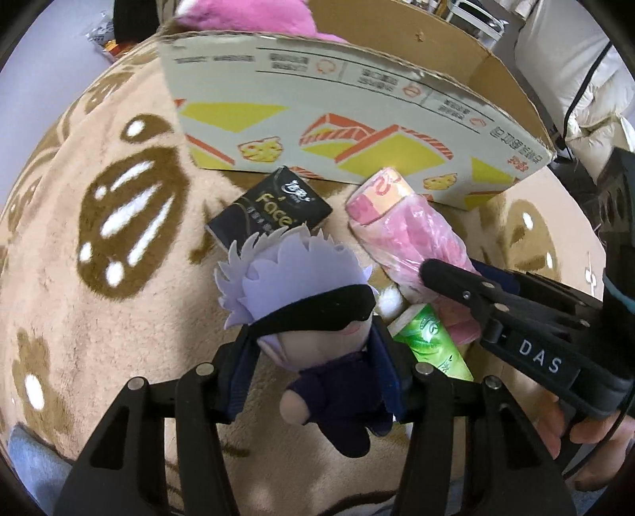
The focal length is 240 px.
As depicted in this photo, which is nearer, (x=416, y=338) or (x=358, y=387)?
(x=358, y=387)

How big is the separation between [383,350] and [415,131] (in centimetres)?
11.1

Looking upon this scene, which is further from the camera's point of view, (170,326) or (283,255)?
(170,326)

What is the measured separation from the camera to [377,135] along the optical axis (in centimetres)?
11.9

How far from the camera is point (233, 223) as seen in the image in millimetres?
138

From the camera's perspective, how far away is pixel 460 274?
0.118 metres

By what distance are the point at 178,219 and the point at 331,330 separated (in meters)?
0.132

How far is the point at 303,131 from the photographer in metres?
0.121

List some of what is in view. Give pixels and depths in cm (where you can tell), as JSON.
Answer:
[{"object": "cardboard box", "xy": [357, 119], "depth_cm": 10.9}, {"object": "pink plush toy", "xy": [246, 16]}, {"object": "plush doll", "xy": [301, 294], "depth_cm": 9.2}, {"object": "black tissue pack", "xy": [270, 210], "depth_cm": 14.1}, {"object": "rug", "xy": [60, 277]}]

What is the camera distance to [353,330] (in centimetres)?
9.4

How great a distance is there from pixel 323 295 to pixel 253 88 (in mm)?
97

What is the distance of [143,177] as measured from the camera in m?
0.148

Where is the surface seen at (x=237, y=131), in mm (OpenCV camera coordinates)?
(-43, -72, 121)

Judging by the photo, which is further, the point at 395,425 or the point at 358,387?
the point at 395,425

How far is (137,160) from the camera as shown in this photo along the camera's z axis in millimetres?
149

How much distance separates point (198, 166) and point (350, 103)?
0.402ft

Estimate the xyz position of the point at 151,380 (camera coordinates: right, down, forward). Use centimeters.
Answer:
(-10.9, 8.2, 12.3)

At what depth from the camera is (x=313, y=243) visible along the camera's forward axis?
0.100 meters
